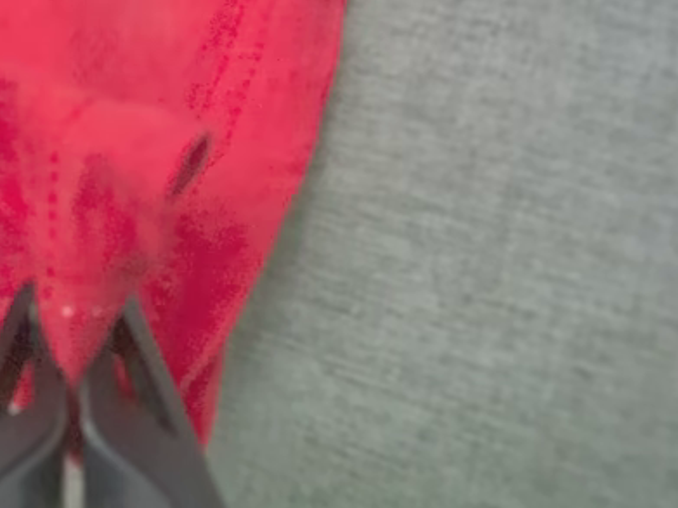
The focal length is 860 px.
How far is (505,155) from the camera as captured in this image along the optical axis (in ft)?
0.46

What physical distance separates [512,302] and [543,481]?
0.03m

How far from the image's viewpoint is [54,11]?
0.14 meters

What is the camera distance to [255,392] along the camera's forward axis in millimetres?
128

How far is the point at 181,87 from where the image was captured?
13.7 centimetres

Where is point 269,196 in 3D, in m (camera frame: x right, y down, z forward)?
(-0.011, -0.009, 0.133)

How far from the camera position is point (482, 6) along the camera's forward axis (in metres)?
0.15

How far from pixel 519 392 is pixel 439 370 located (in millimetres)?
11

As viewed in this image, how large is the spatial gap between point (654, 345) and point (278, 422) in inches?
2.08

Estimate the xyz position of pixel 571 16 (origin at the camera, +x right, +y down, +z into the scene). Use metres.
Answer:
(0.034, -0.037, 0.149)

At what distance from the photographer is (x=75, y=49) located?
0.444 ft

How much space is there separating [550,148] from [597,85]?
0.041 feet

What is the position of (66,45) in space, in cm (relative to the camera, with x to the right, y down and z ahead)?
(-4.4, -3.5, 13.5)

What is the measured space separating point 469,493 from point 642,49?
73 millimetres

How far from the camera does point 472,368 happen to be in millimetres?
133

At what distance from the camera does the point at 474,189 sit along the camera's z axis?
0.458 ft

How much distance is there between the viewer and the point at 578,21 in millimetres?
149

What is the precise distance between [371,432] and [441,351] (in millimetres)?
16
